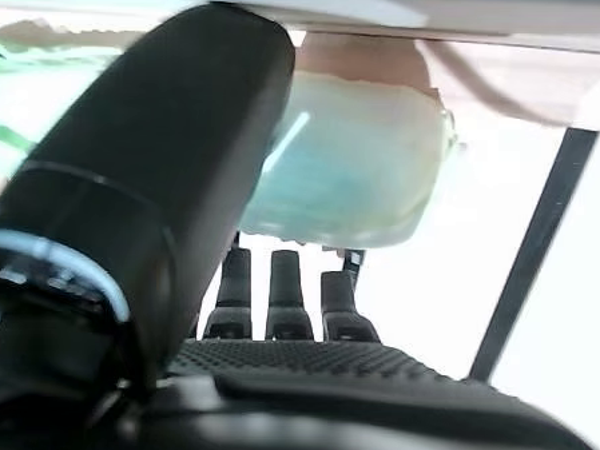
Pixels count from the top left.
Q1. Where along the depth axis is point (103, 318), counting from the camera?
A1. 0.051 metres

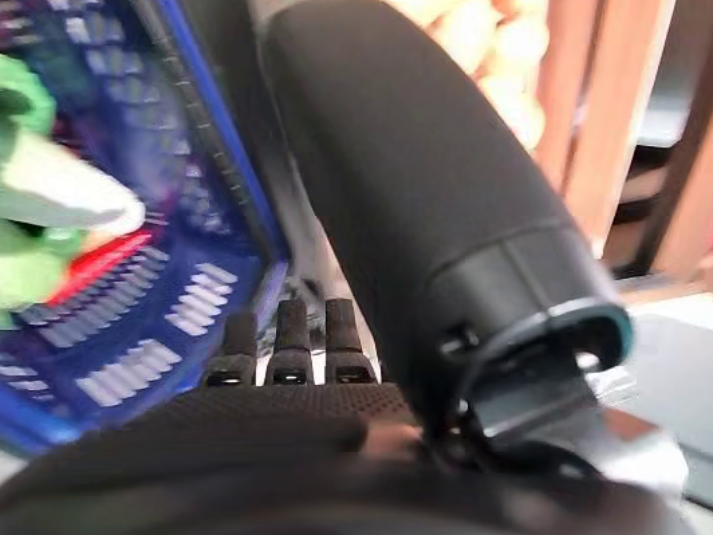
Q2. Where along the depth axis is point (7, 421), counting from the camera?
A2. 0.268 metres

